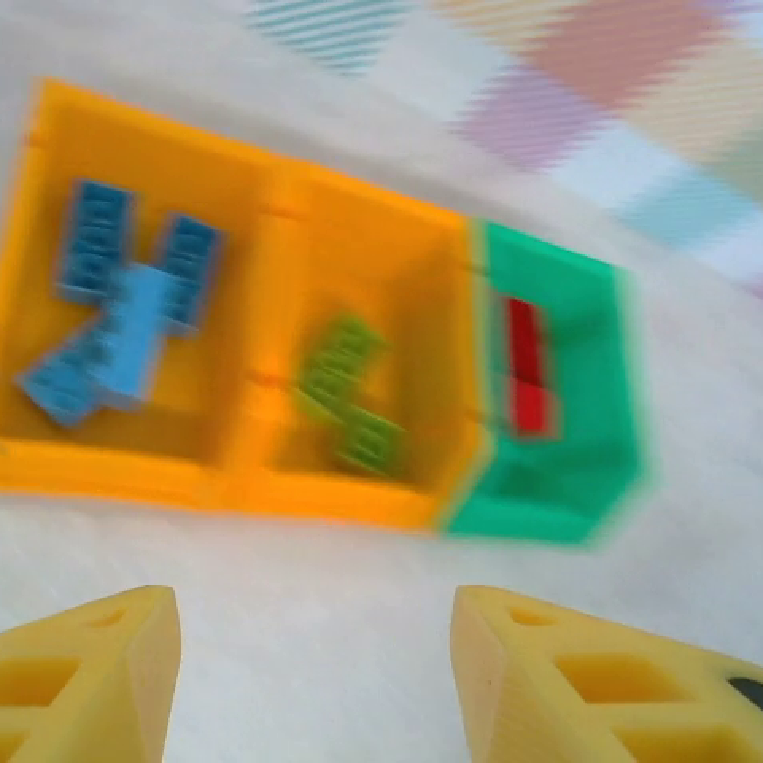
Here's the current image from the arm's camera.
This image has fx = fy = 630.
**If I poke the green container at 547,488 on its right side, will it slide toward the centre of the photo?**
yes

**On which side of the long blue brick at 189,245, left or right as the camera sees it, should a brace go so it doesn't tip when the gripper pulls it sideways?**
right

